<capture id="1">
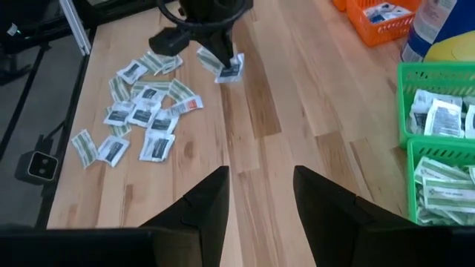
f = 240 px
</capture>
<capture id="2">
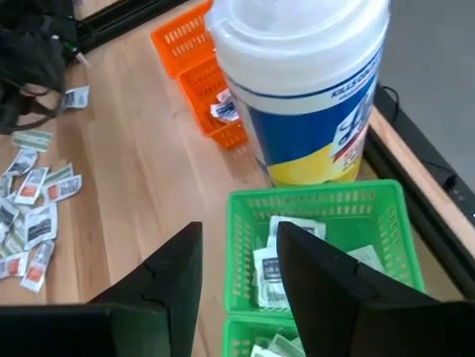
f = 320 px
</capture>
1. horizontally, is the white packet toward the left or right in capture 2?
left
